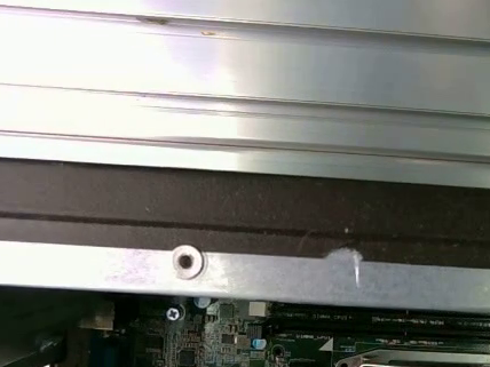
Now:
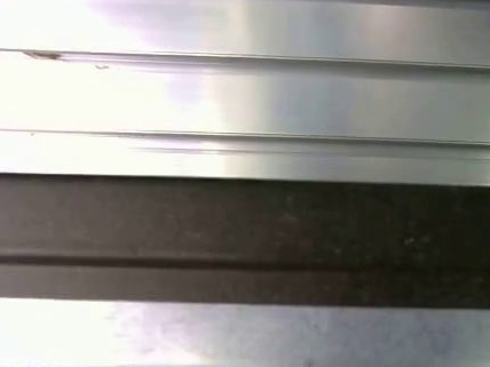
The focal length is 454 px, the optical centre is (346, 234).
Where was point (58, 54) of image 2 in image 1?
[167, 20]
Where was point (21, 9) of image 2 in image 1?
out of view
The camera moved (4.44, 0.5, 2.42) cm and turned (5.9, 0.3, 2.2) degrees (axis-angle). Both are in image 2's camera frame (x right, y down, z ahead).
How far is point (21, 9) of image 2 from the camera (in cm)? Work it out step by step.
Match in image 1: out of view, so can't triangulate
Depth ~ 21.8 cm
